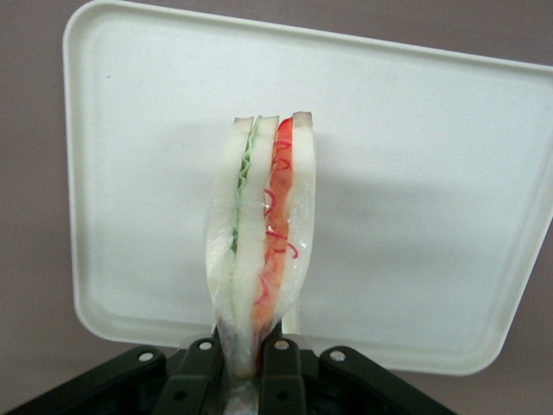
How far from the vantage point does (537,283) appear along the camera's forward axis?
0.968ft

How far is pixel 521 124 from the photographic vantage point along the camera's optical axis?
0.840 feet

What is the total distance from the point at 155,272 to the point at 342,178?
17.7 centimetres

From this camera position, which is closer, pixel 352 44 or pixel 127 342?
pixel 352 44

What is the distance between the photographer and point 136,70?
0.242 meters

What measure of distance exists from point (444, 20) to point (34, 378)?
1.514 ft

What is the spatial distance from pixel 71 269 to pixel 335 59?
0.901 ft

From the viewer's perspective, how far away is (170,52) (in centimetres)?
23.9

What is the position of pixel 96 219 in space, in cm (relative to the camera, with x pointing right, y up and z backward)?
(-14.9, -0.6, -27.2)

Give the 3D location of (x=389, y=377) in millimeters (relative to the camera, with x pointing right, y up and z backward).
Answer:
(33, -49, -99)

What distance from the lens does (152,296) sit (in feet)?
0.963

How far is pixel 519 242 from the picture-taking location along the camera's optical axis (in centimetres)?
28.3

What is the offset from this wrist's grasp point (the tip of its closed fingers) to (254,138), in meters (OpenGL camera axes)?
(0.000, 0.089, -0.005)

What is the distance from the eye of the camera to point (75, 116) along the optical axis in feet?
0.813

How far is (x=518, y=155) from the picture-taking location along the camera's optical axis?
10.34 inches

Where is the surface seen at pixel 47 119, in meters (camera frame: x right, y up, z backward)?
(-0.174, 0.070, -0.251)

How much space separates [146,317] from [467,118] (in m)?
0.315

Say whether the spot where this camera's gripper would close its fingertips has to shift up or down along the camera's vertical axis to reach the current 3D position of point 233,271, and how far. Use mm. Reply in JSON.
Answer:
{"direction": "up", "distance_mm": 29}

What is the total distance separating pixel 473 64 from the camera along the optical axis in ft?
0.799

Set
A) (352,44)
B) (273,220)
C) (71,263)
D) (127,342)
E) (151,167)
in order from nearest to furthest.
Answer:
(273,220) → (352,44) → (151,167) → (71,263) → (127,342)

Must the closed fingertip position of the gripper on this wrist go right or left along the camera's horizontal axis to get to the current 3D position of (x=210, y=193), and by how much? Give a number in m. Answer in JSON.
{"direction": "left", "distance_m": 0.043}

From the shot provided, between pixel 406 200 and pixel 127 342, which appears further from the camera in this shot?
pixel 127 342

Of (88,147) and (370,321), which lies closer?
(88,147)

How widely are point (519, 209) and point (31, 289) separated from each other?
1.381ft

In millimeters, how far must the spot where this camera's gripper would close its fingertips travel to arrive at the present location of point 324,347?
174

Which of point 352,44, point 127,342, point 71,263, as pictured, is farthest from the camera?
point 127,342

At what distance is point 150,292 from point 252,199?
0.628 ft
